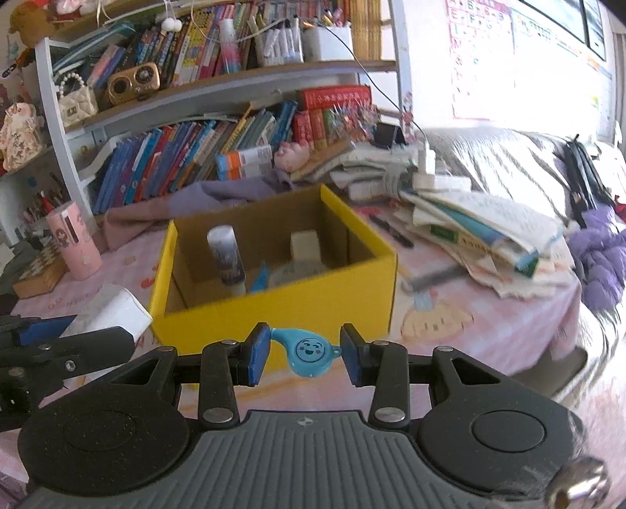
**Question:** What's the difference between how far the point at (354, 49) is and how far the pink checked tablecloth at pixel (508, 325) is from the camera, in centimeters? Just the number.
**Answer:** 33.1

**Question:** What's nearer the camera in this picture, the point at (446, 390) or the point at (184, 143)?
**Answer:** point at (446, 390)

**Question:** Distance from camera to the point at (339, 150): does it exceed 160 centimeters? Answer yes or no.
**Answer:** No.

